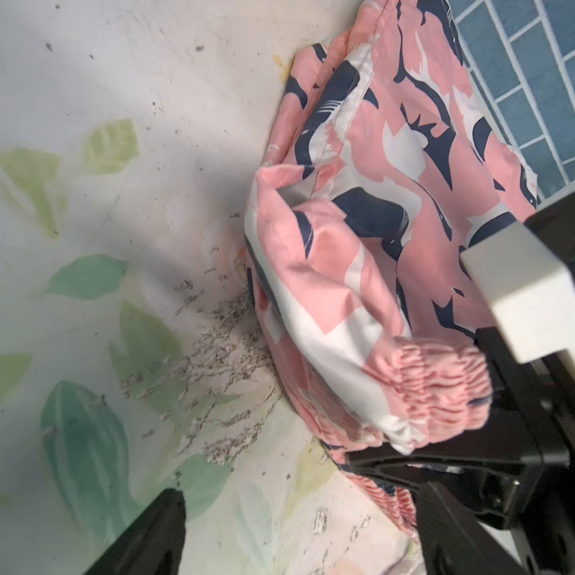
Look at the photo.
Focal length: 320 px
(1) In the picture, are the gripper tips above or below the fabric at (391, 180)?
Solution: Below
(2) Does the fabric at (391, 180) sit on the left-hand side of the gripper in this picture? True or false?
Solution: False
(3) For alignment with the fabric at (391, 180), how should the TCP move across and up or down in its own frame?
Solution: 5.9 cm right / 5.8 cm up
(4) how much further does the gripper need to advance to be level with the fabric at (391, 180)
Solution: 17.0 cm
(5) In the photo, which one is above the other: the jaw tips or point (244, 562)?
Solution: The jaw tips
